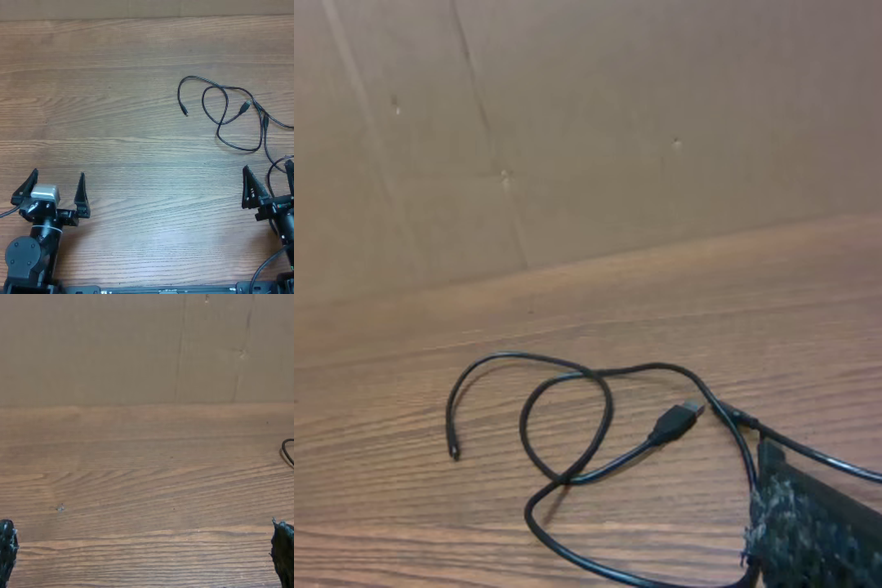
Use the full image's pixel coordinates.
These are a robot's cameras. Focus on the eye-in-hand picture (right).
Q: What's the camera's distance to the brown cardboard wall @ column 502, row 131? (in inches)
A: Around 22.9 in.
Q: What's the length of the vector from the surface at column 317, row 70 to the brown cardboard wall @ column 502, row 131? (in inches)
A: Around 8.9 in.
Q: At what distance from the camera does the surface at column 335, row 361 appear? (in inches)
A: Around 21.3 in.
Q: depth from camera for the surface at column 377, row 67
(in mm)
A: Around 557 mm.
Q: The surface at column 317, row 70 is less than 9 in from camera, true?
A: No.
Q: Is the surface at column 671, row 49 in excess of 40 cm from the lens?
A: Yes.
